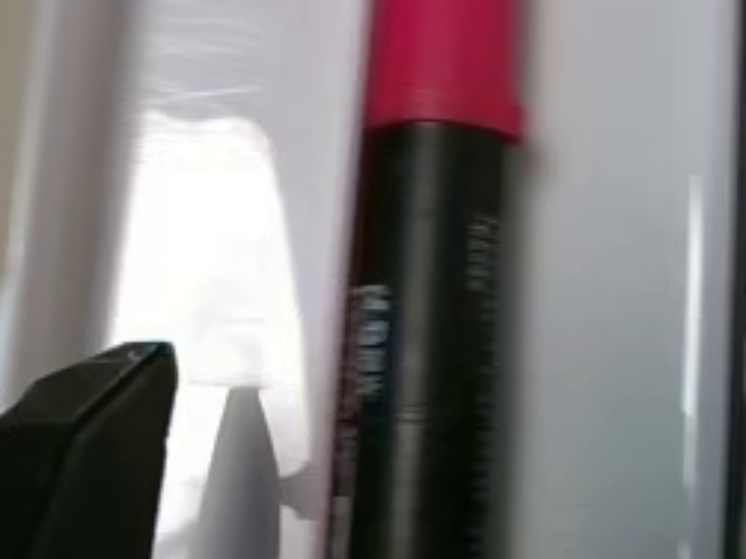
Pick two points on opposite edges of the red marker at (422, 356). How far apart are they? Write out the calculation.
Actual size ≈ 1.7 cm
Endpoints: (345, 351), (493, 362)
Size in the image = √((493 - 345)² + (362 - 351)²) = 148 px
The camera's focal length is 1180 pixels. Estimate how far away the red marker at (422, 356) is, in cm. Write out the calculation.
Distance from the camera = focal length × actual size / size in the image = 1180 × 1.7 / 148 = 13.6 cm
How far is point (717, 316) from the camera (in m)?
0.144
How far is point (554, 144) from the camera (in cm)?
14.8
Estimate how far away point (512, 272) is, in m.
0.146
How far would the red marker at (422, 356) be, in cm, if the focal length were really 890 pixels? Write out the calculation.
Distance from the camera = focal length × actual size / size in the image = 890 × 1.7 / 148 = 10.2 cm
